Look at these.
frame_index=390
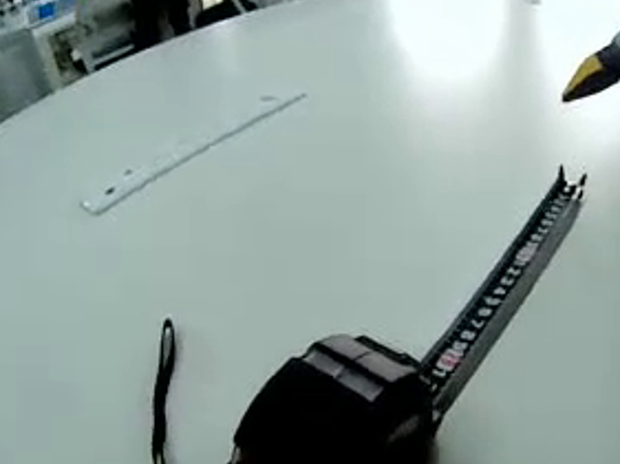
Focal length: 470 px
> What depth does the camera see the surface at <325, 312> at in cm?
28.3 cm.
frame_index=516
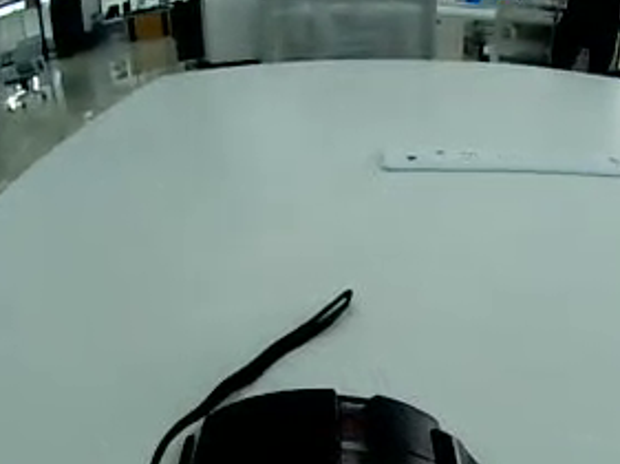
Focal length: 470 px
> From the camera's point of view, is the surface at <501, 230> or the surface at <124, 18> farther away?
The surface at <124, 18>.
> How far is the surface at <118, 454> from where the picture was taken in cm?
18.2 cm.
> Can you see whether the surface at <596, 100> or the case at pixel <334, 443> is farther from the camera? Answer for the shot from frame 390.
The surface at <596, 100>.
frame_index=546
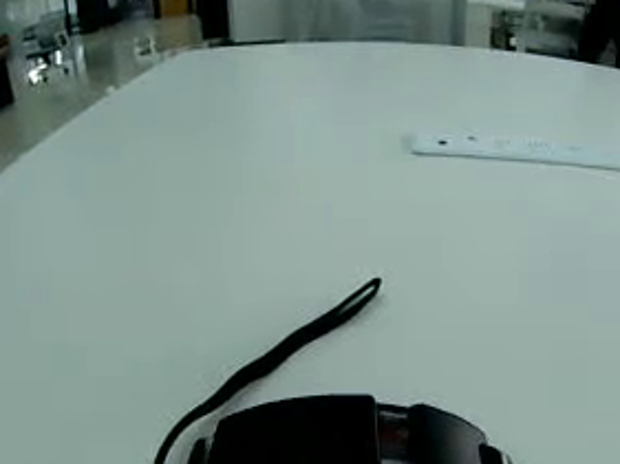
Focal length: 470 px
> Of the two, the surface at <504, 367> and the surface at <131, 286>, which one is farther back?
The surface at <131, 286>.
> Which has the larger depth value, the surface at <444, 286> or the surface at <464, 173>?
The surface at <464, 173>.
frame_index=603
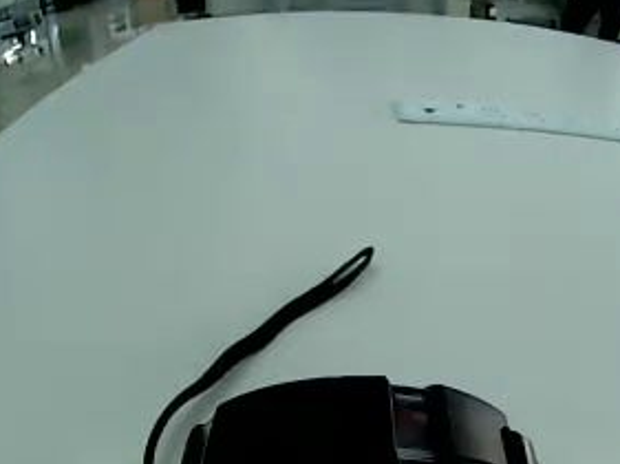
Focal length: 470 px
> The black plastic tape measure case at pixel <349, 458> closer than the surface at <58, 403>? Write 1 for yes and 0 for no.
1
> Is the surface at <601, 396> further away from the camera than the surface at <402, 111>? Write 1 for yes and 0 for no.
0
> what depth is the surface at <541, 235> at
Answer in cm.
24.8 cm.
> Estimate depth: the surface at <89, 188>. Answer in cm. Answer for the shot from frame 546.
37.7 cm.
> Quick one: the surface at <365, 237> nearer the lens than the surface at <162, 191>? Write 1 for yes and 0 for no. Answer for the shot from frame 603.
1
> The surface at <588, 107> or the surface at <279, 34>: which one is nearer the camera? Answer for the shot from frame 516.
The surface at <588, 107>.
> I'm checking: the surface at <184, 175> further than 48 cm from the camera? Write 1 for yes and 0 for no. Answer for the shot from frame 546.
0
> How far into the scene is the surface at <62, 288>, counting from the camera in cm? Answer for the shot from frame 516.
29.6 cm.
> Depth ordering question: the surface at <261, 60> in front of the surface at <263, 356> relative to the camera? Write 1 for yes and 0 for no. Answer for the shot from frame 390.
0
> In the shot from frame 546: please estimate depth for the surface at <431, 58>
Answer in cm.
72.0 cm.
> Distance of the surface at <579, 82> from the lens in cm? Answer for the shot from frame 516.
74.5 cm.
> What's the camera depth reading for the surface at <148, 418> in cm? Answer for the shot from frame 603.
16.9 cm.
